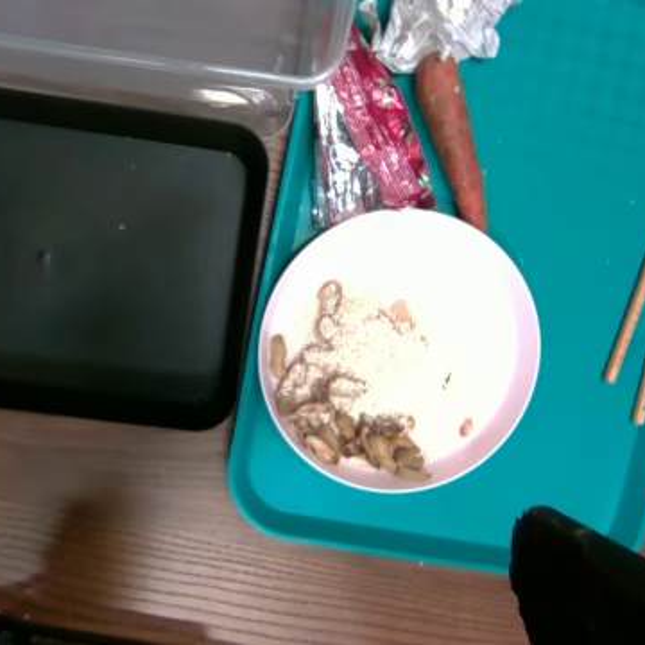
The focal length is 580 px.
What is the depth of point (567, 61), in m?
0.39
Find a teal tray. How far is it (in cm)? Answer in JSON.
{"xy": [584, 99], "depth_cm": 38.9}
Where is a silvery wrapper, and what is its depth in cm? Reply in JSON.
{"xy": [434, 25], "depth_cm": 34.7}
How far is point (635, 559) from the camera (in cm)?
7.3
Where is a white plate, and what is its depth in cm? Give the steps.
Position in the image: (409, 257)
Edge pixels: (258, 351), (538, 351)
Apparent size = 538 - 258 = 280 px
Physical size ≈ 18.6 cm
Distance = focal length * physical size / apparent size = 580 * 18.6 / 280 = 38.5 cm
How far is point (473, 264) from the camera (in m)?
0.38
